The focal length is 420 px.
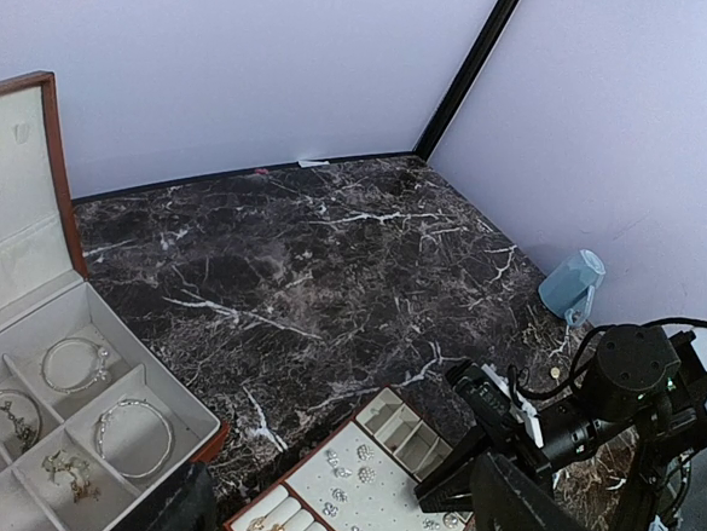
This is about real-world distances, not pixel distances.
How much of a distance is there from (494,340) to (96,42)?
0.614 meters

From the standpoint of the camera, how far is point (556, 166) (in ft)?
2.479

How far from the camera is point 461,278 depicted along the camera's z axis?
24.47 inches

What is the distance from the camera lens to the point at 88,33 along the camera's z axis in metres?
0.314

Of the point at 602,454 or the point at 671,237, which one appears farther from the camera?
the point at 671,237

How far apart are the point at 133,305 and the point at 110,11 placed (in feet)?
0.995

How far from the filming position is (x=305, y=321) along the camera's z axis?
1.457 feet

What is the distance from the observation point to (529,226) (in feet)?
2.722

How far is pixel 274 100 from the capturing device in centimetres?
56.6

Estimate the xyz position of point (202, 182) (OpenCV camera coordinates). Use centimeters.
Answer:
(-20.7, -11.5, 53.7)

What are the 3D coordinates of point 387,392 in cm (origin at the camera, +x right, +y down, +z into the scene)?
(3.4, 12.5, 39.5)

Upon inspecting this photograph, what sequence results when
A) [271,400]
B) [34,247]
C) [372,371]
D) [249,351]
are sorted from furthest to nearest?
[372,371] → [249,351] → [271,400] → [34,247]

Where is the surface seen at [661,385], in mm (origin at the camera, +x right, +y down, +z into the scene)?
(237, 91, 248)

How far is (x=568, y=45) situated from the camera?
2.167 ft

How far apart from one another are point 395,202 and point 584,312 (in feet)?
1.232

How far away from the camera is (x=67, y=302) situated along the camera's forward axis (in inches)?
11.17

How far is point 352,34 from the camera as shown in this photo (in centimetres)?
56.1

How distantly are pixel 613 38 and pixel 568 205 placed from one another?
34.9cm

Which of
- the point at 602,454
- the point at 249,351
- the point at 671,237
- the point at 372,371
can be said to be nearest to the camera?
the point at 249,351

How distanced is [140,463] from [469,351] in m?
0.403

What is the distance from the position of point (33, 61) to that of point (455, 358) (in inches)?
22.95

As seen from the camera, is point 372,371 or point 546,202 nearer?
point 372,371

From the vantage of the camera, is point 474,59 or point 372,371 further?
point 474,59
